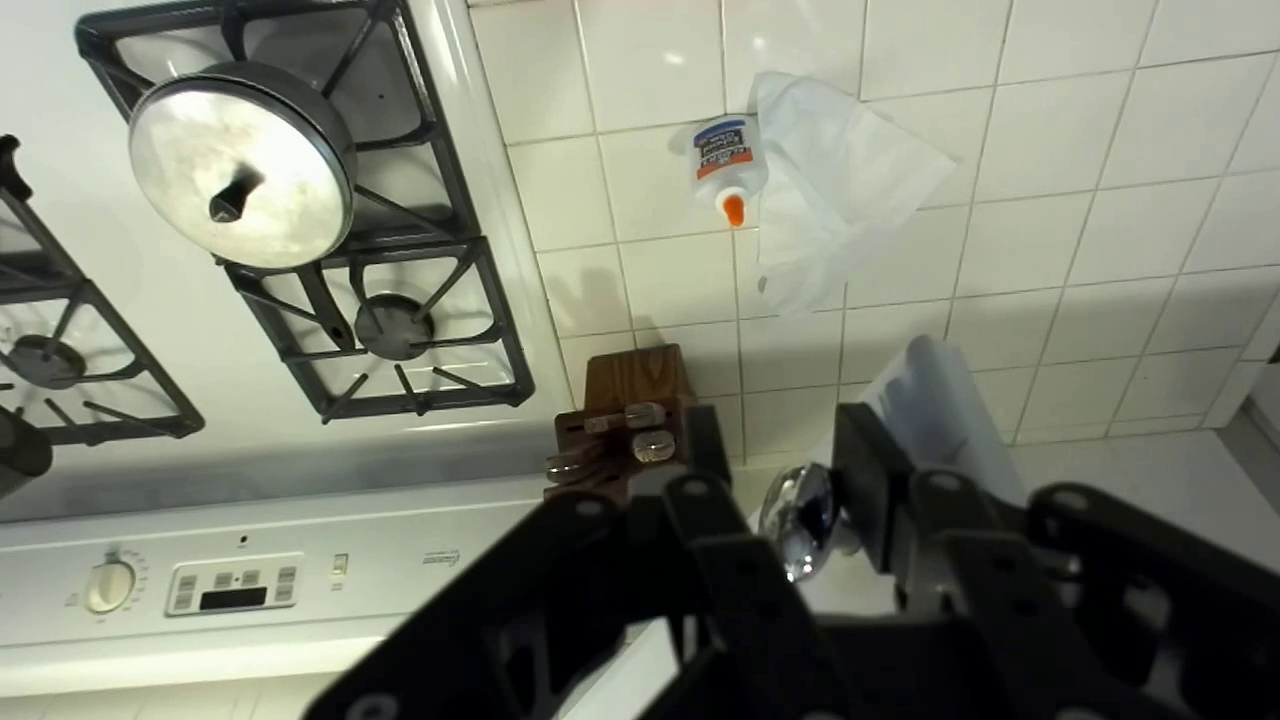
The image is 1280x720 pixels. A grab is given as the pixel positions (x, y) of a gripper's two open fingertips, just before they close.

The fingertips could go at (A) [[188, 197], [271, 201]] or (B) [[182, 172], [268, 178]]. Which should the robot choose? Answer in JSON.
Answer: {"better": "A", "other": "slips"}

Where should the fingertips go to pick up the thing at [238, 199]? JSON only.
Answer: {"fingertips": [[199, 185], [260, 211]]}

